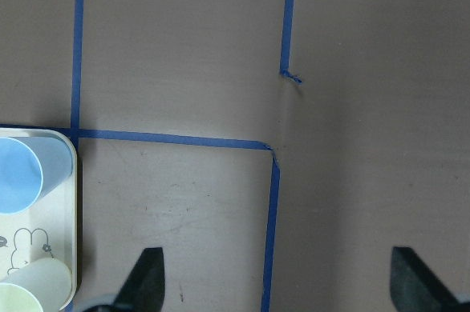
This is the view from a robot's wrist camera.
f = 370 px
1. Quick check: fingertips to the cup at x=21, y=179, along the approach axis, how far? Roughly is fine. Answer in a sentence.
The cup at x=21, y=179 lies ahead of the gripper tips, along the gripper axis, by 26 cm.
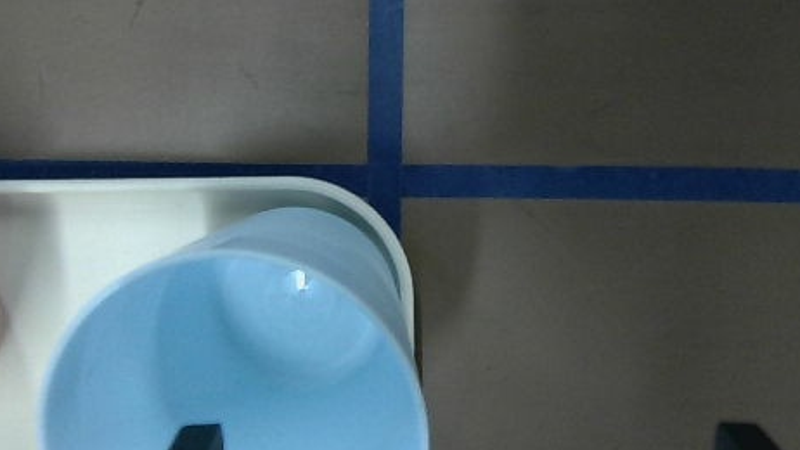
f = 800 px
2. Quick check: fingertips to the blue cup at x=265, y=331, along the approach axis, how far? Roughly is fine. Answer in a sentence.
The blue cup at x=265, y=331 lies ahead of the gripper tips, along the gripper axis, by 7 cm.
